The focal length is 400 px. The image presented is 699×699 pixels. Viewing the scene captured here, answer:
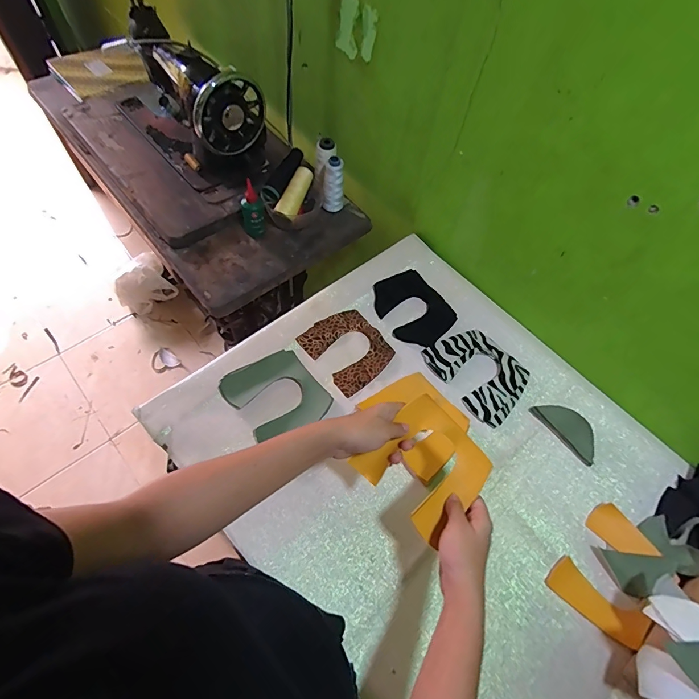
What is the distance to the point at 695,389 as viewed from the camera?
580 millimetres

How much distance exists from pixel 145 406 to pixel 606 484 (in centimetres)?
71.7

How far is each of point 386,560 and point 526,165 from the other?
1.953 ft

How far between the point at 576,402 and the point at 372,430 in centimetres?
43.8

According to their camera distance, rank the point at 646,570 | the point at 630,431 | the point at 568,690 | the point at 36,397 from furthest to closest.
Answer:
the point at 36,397 → the point at 630,431 → the point at 646,570 → the point at 568,690

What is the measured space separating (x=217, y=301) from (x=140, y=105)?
0.62 m

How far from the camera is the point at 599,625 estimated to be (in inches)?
20.48

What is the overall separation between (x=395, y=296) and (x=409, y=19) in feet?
1.39

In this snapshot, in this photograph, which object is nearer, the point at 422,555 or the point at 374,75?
the point at 422,555

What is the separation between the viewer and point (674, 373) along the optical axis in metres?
0.59

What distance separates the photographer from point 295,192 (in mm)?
798

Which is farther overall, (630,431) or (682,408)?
(630,431)

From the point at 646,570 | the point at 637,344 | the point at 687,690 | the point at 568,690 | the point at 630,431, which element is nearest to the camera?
the point at 687,690

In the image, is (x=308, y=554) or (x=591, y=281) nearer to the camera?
(x=308, y=554)

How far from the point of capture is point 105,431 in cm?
134.8

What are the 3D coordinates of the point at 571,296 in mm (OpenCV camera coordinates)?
(357, -86, 647)

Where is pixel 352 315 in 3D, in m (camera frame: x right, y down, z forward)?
(0.006, -0.062, 0.726)

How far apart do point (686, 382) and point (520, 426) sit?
0.24 metres

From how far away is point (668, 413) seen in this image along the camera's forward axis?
25.00 inches

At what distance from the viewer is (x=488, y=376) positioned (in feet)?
2.24

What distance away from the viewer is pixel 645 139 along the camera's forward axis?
18.31 inches

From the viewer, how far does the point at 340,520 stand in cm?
56.8

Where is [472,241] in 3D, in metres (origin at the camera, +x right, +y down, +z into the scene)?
(0.234, -0.205, 0.764)
